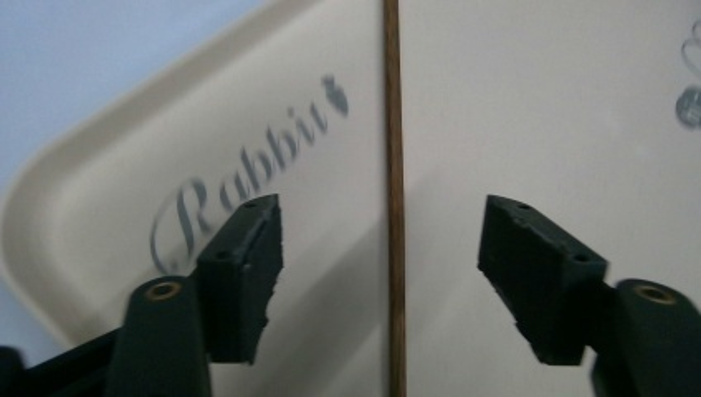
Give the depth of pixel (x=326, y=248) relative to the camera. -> 13.7 centimeters
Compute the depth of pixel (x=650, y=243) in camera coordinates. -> 16.0 centimeters
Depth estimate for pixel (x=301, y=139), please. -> 15.0 centimeters
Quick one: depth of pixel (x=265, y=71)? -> 15.9 centimeters
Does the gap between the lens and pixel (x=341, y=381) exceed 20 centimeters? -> No
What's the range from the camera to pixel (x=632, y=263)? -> 15.5 centimeters
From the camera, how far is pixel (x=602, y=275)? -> 6.8 centimeters
